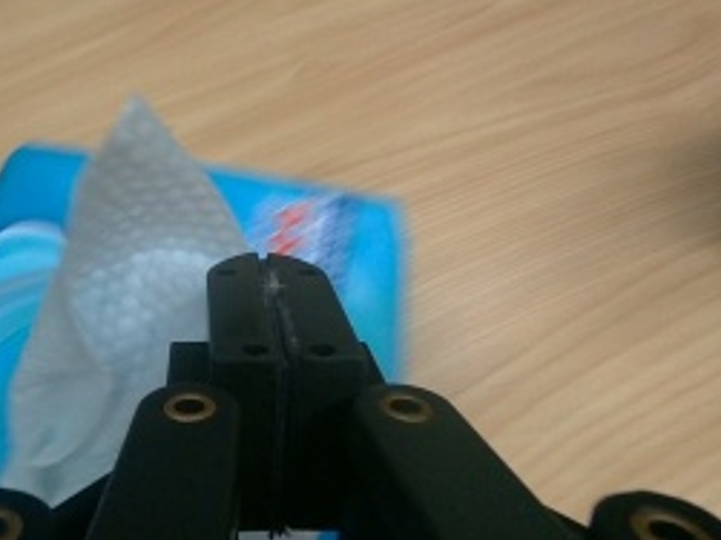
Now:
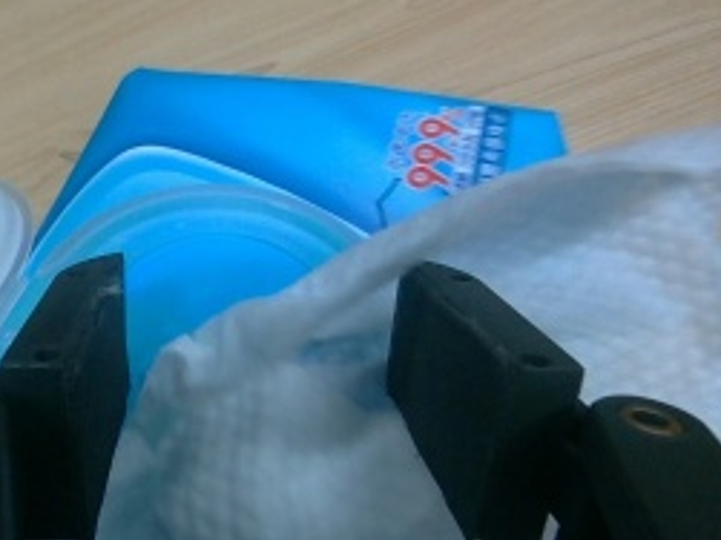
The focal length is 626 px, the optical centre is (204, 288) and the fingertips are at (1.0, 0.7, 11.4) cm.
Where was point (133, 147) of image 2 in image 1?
[15, 224]
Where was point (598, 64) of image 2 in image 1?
[453, 144]
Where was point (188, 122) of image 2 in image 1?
[66, 201]
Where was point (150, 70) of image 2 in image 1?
[38, 147]
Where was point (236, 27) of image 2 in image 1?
[136, 92]
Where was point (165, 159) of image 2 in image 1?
[41, 238]
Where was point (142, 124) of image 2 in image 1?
[25, 201]
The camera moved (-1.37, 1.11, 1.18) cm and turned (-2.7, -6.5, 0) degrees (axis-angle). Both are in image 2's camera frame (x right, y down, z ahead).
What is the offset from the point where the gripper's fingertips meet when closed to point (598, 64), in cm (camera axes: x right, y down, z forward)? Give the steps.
In image 1: (453, 144)
Lens distortion: too large to triangulate
Depth by eye ≈ 22.8 cm
Right of the camera ≈ 14.5 cm
Down from the camera ≈ -8.2 cm
Offset = (right, down, depth) - fingertips = (14.5, -8.2, 22.8) - (1.0, 0.7, 11.4) = (13.5, -8.9, 11.4) cm
Between the fingers? no
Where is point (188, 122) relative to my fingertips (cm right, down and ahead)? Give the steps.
In image 1: (66, 201)
Lens distortion: small
With the camera's turn undone = (66, 201) rotated by (2.7, 6.5, 0) degrees = (138, 173)
Parallax in y = 173 - 122 = 51 px
Pixels from centre = 173 - 288 = -115 px
Depth = (focal length · move down - pixels from centre · move ahead) / parallax = (626 · 1.11 - (-115) · 1.18) / 51 = (694.86 - (-135.7)) / 51 = 830.56 / 51 = 16.3 cm
Right of the camera = (x - centre x) · depth / focal length = (188 - 204) · 16.3 / 626 = -0.4 cm
Down from the camera = (y - centre y) · depth / focal length = (122 - 288) · 16.3 / 626 = -4.3 cm
Offset = (right, down, depth) - fingertips = (-0.4, -4.3, 16.3) - (1.0, 0.7, 11.4) = (-1.4, -5.0, 4.9) cm
Between the fingers? no
